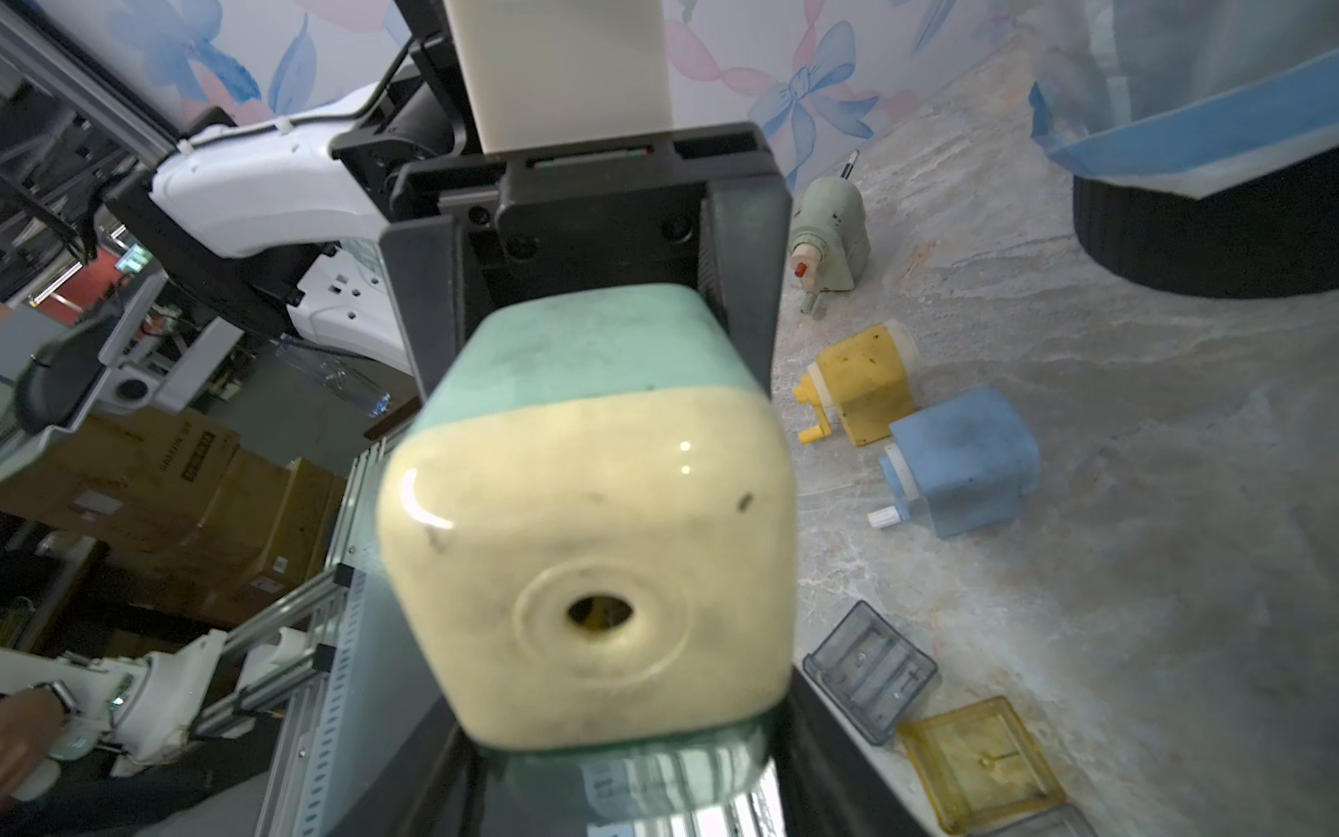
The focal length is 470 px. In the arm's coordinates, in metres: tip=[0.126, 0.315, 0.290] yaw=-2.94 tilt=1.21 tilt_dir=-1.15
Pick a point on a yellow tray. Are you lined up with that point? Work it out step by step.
Yellow tray: pixel (978, 759)
Going straight down, the gripper lands at: (643, 686)
Offset right in the picture ≈ 0.059 m
Offset up in the picture ≈ 0.009 m (measured parallel to the ground, though from here the point appears below the landing spot)
Picture right, in the arm's axes = (cos(yaw), sin(yaw)) = (cos(-2.94), sin(-2.94)) = (-0.980, -0.200)
Picture up, in the arm's axes = (-sin(yaw), cos(yaw)) = (0.200, -0.980)
Move = offset right * picture right + offset up * picture up = 0.059 * (-0.980, -0.200) + 0.009 * (0.200, -0.980) = (-0.056, -0.021) m
Target = tip + move = (0.126, 0.315) + (-0.056, -0.021) = (0.070, 0.294) m
Length of the move = sqrt((-0.056)^2 + (-0.021)^2) = 0.060 m
Lined up (within 0.02 m)? 0.060 >= 0.02, so no
